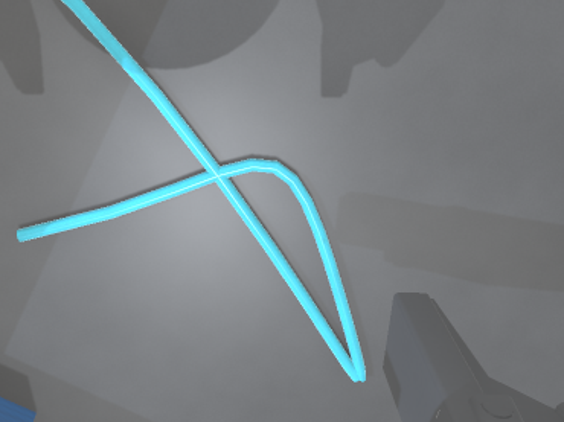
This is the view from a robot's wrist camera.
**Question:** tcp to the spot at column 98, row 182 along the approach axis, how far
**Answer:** 95 millimeters

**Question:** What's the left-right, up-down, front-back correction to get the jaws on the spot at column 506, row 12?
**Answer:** right by 106 millimeters, up by 54 millimeters, forward by 102 millimeters

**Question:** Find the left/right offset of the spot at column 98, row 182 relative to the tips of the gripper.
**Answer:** left by 36 millimeters

